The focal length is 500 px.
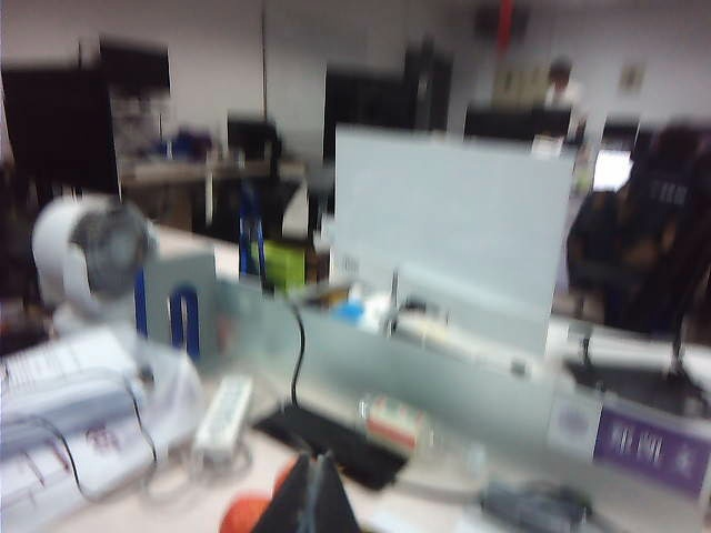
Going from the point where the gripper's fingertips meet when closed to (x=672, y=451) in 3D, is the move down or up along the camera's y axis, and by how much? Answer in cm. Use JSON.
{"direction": "down", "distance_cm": 18.3}

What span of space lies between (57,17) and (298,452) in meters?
4.162

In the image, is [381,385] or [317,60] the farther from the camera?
[317,60]

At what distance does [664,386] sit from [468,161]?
0.510m

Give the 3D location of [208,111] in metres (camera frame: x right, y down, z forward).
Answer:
(-1.423, -1.422, 4.700)

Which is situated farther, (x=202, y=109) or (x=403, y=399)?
(x=202, y=109)

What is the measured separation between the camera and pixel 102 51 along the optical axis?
3781 millimetres

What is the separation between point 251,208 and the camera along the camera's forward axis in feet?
3.727

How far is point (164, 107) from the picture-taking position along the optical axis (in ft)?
14.151

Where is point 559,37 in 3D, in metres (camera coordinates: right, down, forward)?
(2.113, -2.438, 5.434)

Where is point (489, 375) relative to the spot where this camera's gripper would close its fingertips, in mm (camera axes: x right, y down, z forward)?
(191, 122, 629)

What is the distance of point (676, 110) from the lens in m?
5.175

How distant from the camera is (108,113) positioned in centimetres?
140.7

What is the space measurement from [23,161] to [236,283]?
3.418ft

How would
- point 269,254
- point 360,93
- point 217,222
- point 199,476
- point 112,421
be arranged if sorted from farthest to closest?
point 360,93
point 217,222
point 269,254
point 112,421
point 199,476

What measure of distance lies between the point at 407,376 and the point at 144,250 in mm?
686

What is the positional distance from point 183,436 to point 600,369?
0.722 m

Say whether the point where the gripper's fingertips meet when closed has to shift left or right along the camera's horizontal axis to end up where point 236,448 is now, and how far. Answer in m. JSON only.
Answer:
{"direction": "left", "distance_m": 0.180}

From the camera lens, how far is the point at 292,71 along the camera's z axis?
5.265m

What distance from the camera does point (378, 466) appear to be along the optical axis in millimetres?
745

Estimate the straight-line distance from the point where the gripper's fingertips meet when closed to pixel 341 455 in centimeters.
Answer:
71.3

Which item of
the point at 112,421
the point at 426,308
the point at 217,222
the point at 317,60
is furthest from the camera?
the point at 317,60

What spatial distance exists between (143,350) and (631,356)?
906 mm

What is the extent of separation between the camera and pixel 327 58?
18.217 feet

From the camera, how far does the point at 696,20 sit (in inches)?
194.16

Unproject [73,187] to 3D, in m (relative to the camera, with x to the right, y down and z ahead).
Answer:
(-0.860, -0.232, 1.518)

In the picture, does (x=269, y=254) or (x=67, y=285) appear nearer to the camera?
(x=67, y=285)
